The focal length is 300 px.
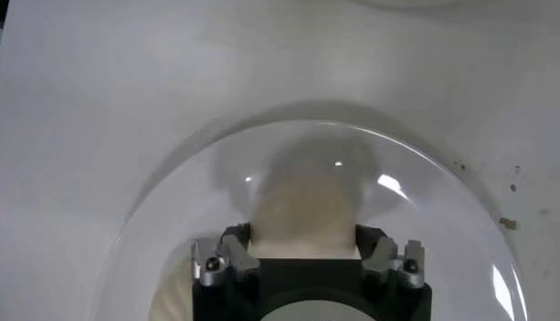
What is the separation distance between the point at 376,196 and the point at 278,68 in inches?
5.20

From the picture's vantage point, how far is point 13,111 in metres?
0.255

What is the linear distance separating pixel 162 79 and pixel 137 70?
2.2 centimetres

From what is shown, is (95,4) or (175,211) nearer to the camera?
(175,211)

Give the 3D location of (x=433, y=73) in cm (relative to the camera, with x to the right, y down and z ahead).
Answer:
(12.9, -7.3, 25.1)

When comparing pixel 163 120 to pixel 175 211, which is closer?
pixel 175 211

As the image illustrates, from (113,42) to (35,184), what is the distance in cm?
13.4

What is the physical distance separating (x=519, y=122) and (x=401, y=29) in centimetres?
12.5

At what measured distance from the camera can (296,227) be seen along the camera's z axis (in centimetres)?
22.9

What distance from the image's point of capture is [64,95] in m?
0.255

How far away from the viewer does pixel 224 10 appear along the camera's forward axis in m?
0.259

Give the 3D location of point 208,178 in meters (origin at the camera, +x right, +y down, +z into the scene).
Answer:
(-0.054, 0.013, 0.230)

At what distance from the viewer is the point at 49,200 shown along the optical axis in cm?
24.9

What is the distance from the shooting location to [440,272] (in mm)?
233

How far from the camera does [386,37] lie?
0.254 m

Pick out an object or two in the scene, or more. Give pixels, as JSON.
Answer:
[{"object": "bun", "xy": [302, 214]}]

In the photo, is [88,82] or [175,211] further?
[88,82]

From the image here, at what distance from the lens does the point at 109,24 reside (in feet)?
0.852
